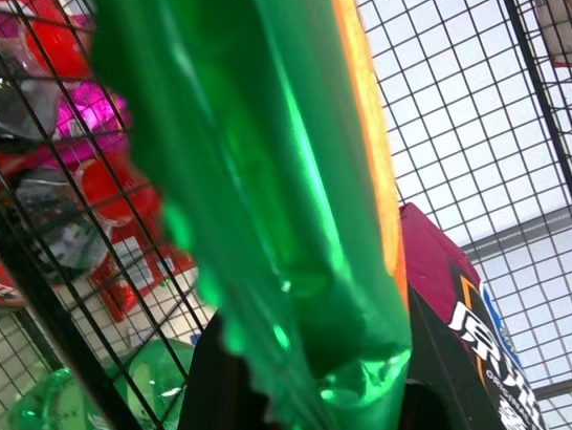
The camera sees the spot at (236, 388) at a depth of 0.06m.
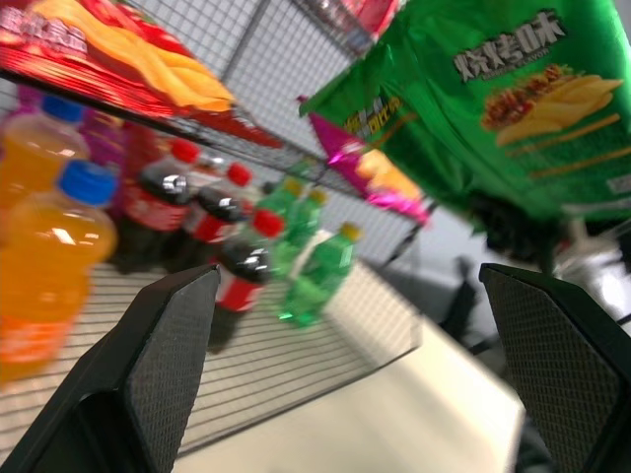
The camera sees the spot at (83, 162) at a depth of 0.22m.
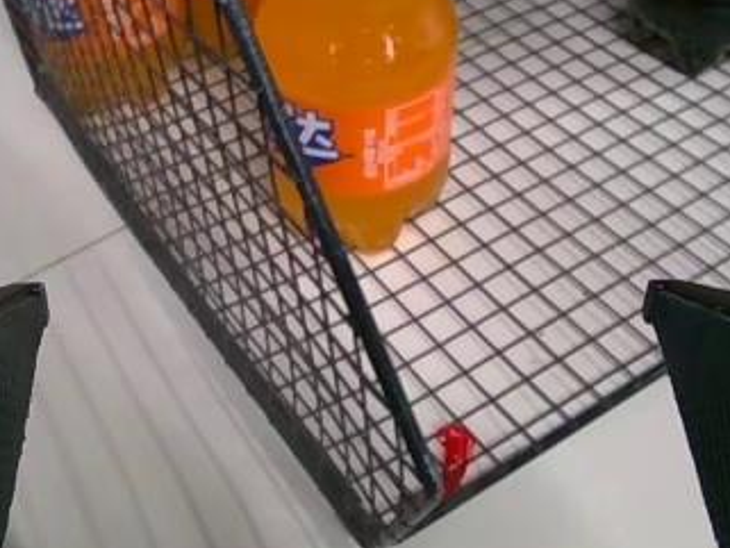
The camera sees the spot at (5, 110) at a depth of 0.35m.
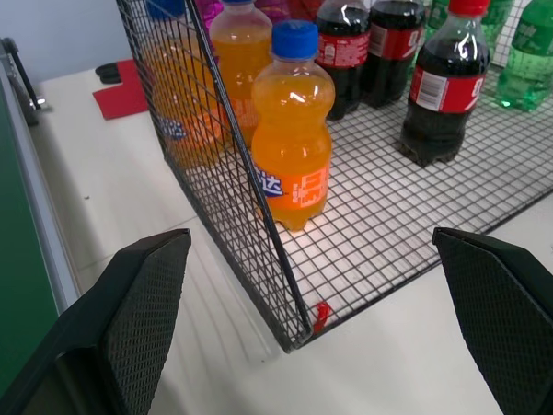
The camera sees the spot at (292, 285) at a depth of 0.16m.
